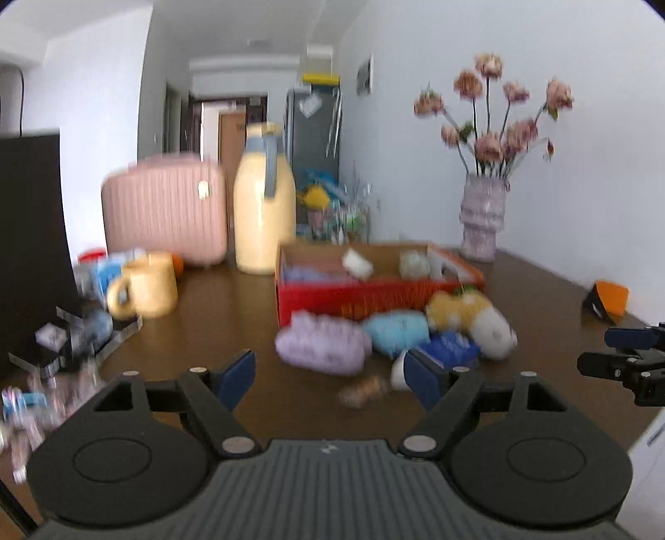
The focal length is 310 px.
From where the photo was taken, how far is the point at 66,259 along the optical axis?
1.300 ft

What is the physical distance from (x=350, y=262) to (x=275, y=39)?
3.953 meters

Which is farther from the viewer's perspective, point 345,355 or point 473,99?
point 473,99

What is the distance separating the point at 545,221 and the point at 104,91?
11.075 ft

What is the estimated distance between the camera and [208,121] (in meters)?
4.384

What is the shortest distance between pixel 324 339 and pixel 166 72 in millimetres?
3800

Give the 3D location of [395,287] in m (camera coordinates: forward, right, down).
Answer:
(0.447, 0.095, 0.016)

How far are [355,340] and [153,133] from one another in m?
3.368

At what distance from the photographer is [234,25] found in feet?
8.352

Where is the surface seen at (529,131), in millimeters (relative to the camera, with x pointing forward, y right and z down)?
(601, 501, -365)

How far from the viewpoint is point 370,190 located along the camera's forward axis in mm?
2353

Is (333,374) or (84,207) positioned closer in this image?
(333,374)

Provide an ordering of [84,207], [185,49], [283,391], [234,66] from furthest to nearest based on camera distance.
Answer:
[234,66], [185,49], [84,207], [283,391]

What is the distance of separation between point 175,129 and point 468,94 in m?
4.037

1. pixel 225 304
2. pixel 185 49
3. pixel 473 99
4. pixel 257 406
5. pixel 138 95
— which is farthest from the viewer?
pixel 185 49

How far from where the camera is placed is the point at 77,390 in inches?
9.65

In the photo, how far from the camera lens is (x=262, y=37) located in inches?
117.25

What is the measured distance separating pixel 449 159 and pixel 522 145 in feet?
2.325

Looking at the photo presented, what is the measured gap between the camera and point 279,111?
14.169ft

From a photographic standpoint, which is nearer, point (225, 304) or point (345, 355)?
point (345, 355)

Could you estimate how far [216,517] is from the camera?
1.44 inches

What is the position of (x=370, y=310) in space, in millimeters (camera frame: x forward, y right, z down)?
(454, 59, 49)

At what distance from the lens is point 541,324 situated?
45.9 cm
